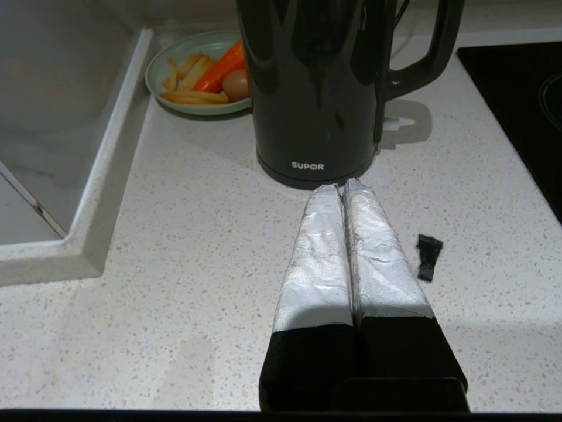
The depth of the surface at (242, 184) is 435 millimetres.
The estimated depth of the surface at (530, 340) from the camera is 302 millimetres.
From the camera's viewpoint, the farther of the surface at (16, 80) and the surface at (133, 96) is the surface at (133, 96).
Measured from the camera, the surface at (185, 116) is 520 millimetres away.
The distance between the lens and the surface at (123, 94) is 491 millimetres.
